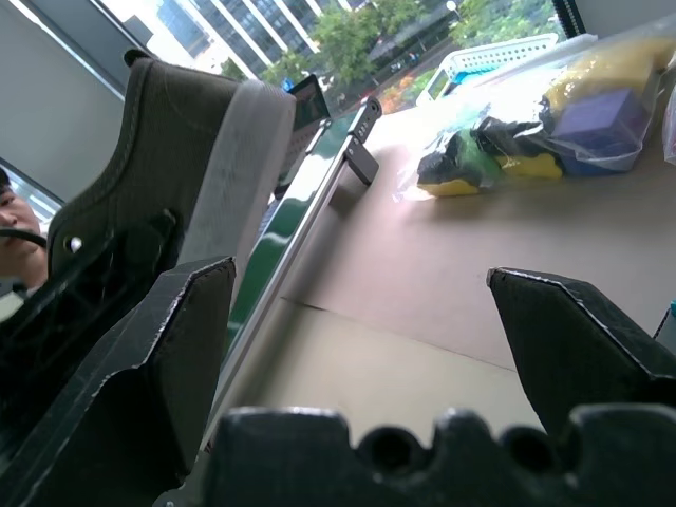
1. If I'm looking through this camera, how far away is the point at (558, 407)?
Roughly 3.0 inches from the viewpoint.
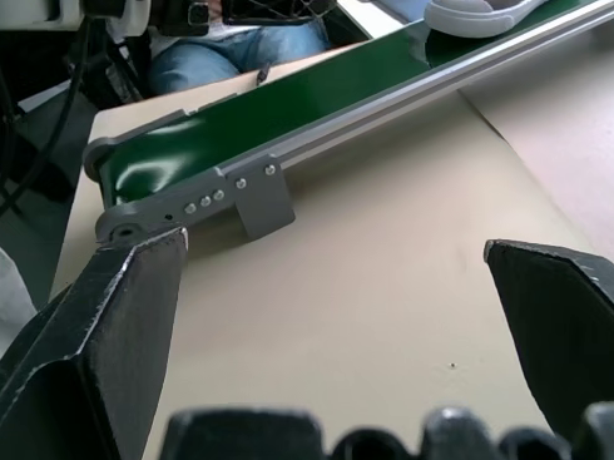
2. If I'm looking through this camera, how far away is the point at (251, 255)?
Roughly 13.4 inches from the viewpoint.
